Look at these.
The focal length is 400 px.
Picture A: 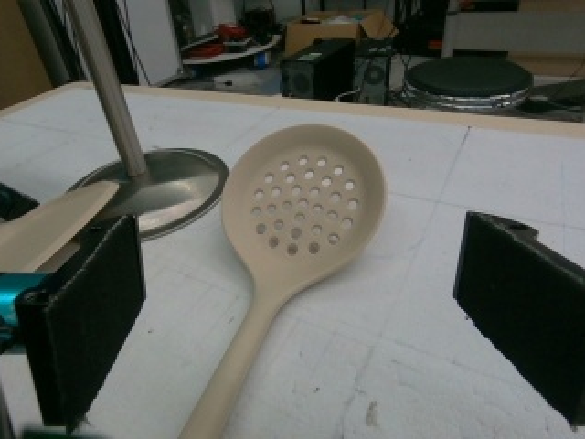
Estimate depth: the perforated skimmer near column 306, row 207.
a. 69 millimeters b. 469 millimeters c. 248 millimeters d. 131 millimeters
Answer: c
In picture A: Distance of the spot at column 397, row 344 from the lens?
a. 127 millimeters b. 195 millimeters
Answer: b
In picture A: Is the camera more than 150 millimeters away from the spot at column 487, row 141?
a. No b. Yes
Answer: b
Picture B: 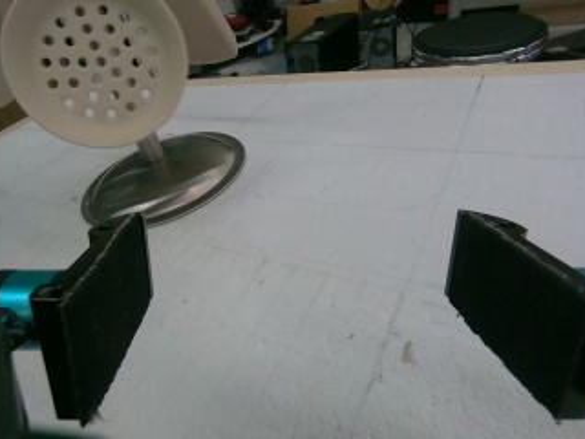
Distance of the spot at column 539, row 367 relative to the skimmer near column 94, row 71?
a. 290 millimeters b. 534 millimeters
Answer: a
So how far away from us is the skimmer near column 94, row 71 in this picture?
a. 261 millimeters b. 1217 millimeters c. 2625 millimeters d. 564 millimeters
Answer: a
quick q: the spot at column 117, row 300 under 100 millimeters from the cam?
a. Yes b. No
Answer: a
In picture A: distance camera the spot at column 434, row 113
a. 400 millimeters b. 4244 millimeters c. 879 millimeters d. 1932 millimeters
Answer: a
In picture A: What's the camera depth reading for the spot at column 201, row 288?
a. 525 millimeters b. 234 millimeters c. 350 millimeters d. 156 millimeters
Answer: b
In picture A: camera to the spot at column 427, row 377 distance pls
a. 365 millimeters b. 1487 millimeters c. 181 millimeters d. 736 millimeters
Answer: c
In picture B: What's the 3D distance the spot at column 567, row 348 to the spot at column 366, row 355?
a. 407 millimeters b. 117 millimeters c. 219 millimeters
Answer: b
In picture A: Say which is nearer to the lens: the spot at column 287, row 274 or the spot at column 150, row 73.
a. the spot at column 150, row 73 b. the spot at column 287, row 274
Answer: b
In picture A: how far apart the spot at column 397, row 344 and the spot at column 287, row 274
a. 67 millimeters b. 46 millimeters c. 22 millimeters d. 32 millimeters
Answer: a
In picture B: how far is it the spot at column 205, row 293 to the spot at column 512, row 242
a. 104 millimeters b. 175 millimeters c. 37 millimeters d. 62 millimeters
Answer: b
